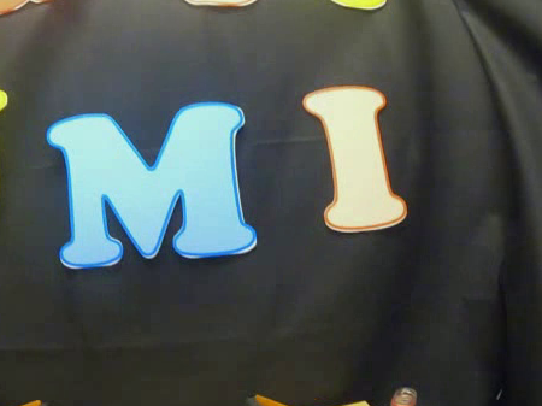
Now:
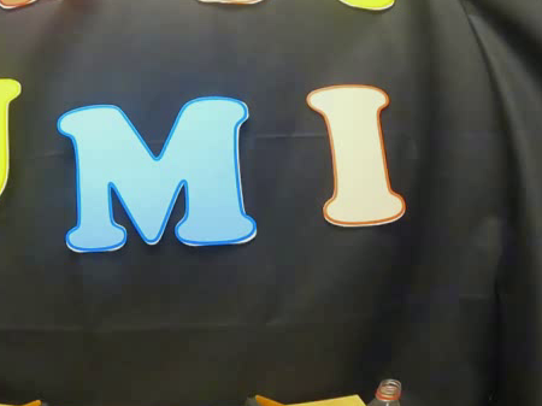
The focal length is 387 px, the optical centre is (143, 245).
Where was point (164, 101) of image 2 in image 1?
[157, 109]
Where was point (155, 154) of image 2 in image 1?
[150, 164]
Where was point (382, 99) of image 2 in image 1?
[379, 100]
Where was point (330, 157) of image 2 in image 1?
[329, 161]
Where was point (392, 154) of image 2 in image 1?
[391, 156]
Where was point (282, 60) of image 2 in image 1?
[276, 63]
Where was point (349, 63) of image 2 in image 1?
[344, 64]
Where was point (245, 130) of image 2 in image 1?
[241, 136]
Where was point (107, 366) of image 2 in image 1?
[108, 384]
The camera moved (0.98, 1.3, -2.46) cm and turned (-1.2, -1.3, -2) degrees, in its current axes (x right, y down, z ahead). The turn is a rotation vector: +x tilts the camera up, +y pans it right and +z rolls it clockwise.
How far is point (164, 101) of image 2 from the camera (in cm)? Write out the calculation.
In image 1: (157, 109)
Lens distortion: too large to triangulate
Estimated depth: about 66.2 cm
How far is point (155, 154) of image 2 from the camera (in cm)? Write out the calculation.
In image 1: (150, 164)
Lens distortion: too large to triangulate
Estimated depth: about 66.7 cm
